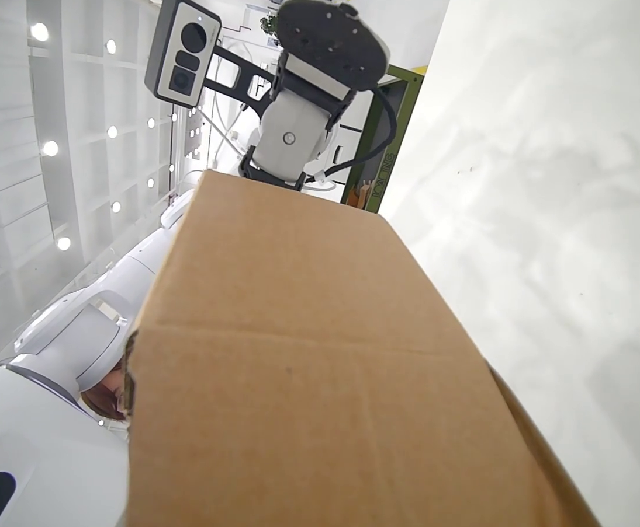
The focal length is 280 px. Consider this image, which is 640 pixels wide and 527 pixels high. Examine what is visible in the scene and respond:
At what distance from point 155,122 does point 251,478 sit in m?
6.614

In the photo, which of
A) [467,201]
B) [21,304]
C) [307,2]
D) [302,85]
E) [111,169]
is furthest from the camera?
[111,169]

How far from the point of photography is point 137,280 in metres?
0.420

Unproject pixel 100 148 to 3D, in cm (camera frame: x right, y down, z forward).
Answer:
(-348.9, -182.2, 397.8)

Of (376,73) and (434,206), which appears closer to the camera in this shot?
(376,73)

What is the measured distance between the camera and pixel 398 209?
0.532 meters

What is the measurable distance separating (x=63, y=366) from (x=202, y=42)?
0.426m

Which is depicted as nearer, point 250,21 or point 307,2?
point 307,2

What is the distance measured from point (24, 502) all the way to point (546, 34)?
0.650 m

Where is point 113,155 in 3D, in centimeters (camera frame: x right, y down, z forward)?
(-348.9, -181.9, 426.9)

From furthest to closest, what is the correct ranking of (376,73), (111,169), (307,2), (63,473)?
(111,169)
(63,473)
(376,73)
(307,2)

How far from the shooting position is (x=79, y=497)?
0.222m

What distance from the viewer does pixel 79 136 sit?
3576mm

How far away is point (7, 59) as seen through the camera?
2.444m

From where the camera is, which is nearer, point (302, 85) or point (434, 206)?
point (302, 85)

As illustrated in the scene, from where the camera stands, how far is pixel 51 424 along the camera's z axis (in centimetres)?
24.4

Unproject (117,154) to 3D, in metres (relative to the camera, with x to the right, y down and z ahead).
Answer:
(-3.465, -1.863, 4.332)

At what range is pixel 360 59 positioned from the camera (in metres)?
0.124

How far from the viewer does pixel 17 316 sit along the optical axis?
3.281m

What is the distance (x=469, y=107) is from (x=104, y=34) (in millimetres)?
5610

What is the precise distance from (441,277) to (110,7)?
5.870m

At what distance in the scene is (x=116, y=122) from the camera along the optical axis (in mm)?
4160

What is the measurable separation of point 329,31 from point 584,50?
279mm
